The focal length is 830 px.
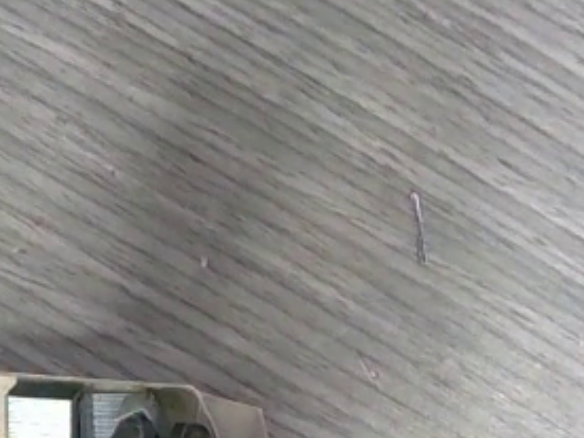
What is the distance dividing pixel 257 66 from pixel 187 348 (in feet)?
0.164

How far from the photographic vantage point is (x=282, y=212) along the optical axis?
14.6 centimetres

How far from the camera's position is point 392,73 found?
0.474 feet

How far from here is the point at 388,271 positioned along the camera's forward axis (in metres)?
0.147

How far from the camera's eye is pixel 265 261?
147 millimetres

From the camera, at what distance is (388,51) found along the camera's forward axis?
0.473ft

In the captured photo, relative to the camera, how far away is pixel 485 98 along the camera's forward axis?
5.71 inches

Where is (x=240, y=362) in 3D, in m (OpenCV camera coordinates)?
(-0.009, 0.026, 0.148)

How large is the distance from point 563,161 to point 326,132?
39 mm

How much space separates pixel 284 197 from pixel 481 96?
0.036 metres

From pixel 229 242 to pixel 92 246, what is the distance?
0.96 inches

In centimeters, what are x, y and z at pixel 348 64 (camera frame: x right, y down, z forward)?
(0.9, -2.5, 14.4)

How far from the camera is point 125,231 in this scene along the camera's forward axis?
0.146m

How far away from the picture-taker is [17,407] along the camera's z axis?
0.471ft

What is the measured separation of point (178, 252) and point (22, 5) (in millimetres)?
50

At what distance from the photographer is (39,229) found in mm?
145

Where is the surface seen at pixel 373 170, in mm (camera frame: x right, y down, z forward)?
(13, -8, 146)

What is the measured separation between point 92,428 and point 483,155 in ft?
0.271
